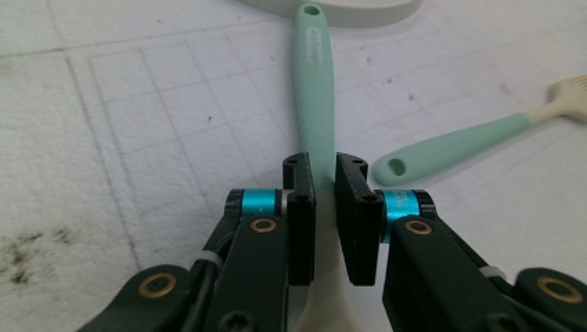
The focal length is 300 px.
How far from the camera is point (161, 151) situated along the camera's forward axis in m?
0.109

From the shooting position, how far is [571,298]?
49 millimetres

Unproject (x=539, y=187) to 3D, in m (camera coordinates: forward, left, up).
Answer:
(0.150, -0.124, -0.011)

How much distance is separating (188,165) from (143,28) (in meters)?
0.073

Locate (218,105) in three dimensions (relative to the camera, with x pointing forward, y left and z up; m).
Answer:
(0.125, 0.031, 0.025)

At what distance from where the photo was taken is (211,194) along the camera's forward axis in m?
0.106

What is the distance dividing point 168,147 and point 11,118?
2.02 inches

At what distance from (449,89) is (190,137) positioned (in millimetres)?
143

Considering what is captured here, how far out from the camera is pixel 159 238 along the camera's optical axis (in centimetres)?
9.5

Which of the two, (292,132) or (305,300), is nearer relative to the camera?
(305,300)

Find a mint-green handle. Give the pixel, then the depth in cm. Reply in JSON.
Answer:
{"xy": [313, 89], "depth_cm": 12.3}

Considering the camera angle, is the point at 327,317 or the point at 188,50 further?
the point at 188,50

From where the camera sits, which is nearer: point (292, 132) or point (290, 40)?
point (292, 132)

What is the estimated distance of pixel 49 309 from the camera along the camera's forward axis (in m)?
0.080

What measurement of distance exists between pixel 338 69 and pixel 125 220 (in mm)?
118

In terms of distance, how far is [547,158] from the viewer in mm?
162

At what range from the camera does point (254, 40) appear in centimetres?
14.9

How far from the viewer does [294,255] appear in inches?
2.94
